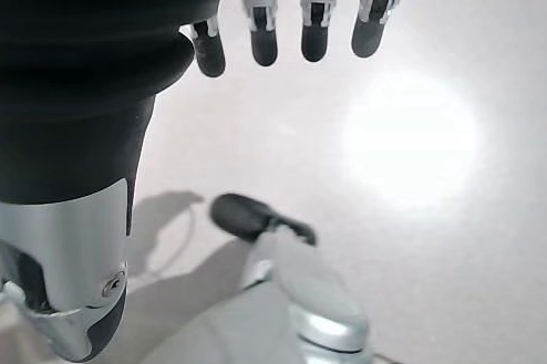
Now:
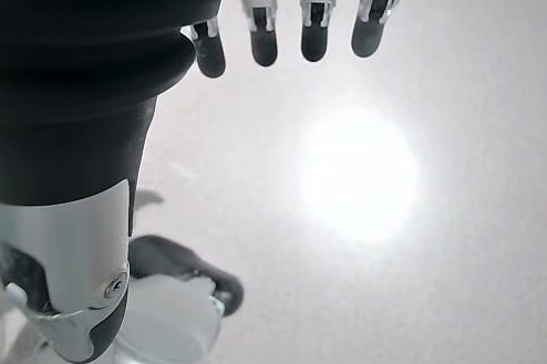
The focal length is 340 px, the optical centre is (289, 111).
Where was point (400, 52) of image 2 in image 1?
[458, 3]
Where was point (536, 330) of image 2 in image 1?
out of view
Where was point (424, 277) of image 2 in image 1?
[507, 222]
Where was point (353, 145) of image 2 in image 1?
[420, 102]
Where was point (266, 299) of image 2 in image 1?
[354, 252]
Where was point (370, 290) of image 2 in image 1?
[453, 238]
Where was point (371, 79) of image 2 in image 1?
[430, 35]
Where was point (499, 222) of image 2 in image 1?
out of view
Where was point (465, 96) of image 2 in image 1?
[533, 39]
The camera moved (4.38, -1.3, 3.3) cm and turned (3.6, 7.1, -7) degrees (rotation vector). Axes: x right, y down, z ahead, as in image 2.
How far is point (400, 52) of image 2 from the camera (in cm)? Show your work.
In image 1: (458, 3)
Lens distortion: small
Without the rotation = (458, 3) rotated by (-3.6, -7.1, 7) degrees = (416, 48)
Parallax in x = 416 − 400 = 16 px
Pixels from centre = 416 − 289 = 127 px
Depth = (focal length × move right − pixels from centre × move ahead) ÷ parallax = (340 × 4.38 − 127 × 3.3) ÷ 16 = (1489.2 − 419.1) ÷ 16 = 1070.1 ÷ 16 = 66.9 cm
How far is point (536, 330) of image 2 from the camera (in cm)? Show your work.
In image 1: out of view, so can't triangulate
Depth by eye ≈ 57.6 cm
